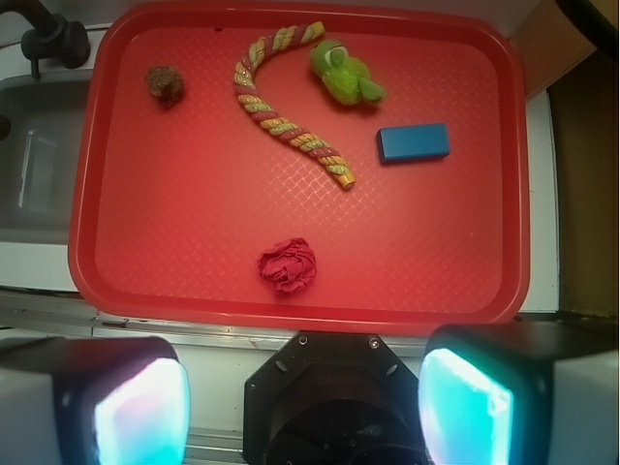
[request] How broad is the rock at (x=166, y=85)?
[reply] approximately 3.1 cm
[request] The tray at (x=505, y=291) is how far from the camera?
[reply] approximately 27.9 cm
[request] I'd like to know the width of the dark red foil ball at (x=288, y=265).
[reply] approximately 4.3 cm
[request] Does a 5 cm opening suffice to grasp the blue block at (x=414, y=142) across its width? Write 1 for yes and 0 for no.
[reply] 1
